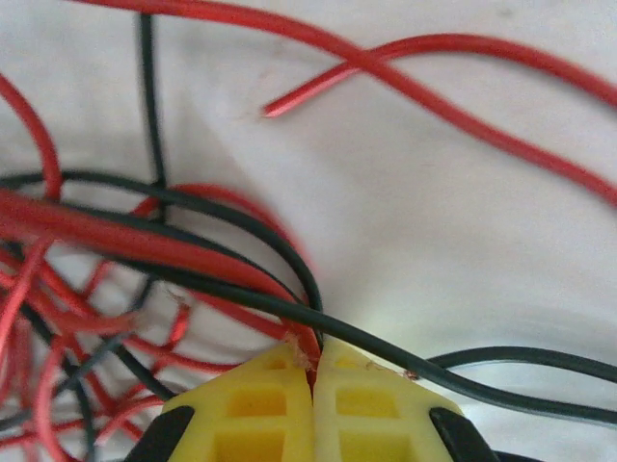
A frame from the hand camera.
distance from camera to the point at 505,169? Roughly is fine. approx. 3 inches
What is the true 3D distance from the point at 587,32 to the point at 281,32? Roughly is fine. approx. 2 inches
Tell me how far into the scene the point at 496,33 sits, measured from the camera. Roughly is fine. approx. 3 inches
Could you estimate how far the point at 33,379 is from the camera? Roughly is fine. approx. 4 inches
